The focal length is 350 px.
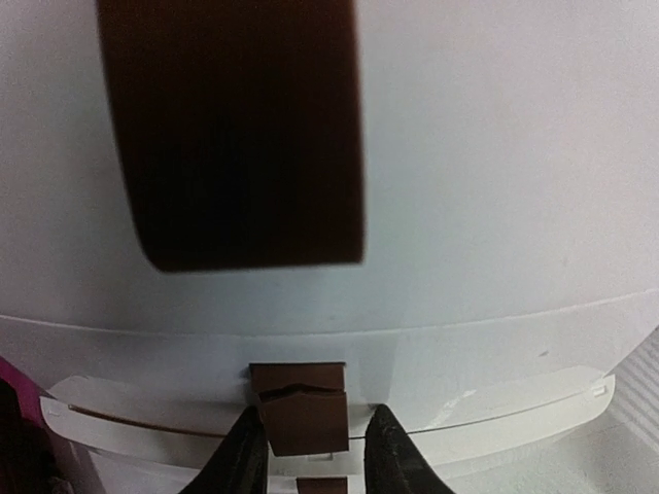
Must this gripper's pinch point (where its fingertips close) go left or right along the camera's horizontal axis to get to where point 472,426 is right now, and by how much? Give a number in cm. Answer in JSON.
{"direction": "right", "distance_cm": 5.2}

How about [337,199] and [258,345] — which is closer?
[337,199]

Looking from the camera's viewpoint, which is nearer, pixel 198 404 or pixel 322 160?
pixel 322 160

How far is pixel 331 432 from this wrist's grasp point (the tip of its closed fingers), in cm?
1.1

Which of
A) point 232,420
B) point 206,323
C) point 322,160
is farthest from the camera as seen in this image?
point 232,420

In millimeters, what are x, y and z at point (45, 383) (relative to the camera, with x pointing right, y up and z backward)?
(-97, -50, -91)

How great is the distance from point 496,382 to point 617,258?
4.7cm

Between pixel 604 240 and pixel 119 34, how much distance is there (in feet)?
0.33

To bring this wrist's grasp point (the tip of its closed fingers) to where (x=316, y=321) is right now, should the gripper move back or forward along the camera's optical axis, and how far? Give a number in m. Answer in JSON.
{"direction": "back", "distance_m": 0.021}

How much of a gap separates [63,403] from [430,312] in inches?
5.15

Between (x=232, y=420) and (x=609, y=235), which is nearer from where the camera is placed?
(x=609, y=235)

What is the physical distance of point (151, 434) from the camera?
10.1 cm

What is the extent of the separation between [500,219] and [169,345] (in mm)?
77

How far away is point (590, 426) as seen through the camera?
15.7 centimetres

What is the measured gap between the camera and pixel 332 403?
3.12 inches

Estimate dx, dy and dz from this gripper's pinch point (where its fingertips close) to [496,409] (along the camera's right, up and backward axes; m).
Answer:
(0.058, -0.002, -0.003)

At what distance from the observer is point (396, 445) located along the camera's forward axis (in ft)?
0.23

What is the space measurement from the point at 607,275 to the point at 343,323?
0.219 ft

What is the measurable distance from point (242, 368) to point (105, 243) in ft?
0.14

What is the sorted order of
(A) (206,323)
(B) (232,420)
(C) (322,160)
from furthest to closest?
(B) (232,420), (A) (206,323), (C) (322,160)

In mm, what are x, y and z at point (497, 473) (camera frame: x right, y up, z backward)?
(100, -131, -151)

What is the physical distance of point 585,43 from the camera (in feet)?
0.13

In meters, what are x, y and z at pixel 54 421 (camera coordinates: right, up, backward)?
(-0.104, -0.070, -0.097)

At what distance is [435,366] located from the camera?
0.08 m

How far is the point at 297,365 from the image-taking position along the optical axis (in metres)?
0.08

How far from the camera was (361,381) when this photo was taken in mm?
83

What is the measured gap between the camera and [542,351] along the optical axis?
79 millimetres
